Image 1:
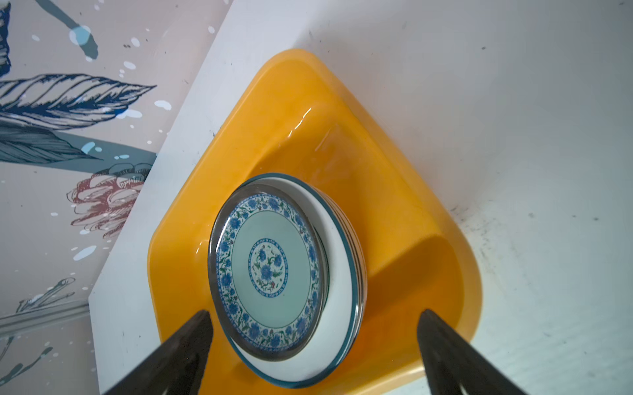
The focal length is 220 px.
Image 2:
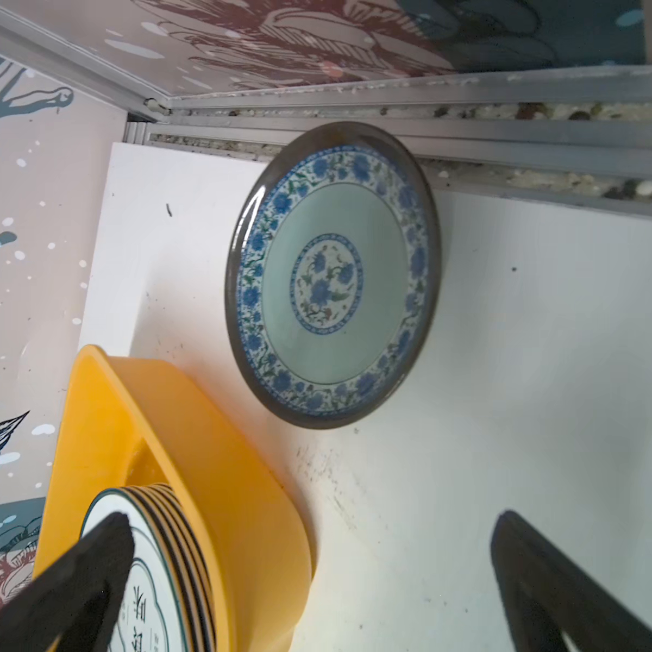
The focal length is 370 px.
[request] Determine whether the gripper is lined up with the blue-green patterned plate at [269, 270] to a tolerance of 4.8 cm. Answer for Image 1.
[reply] no
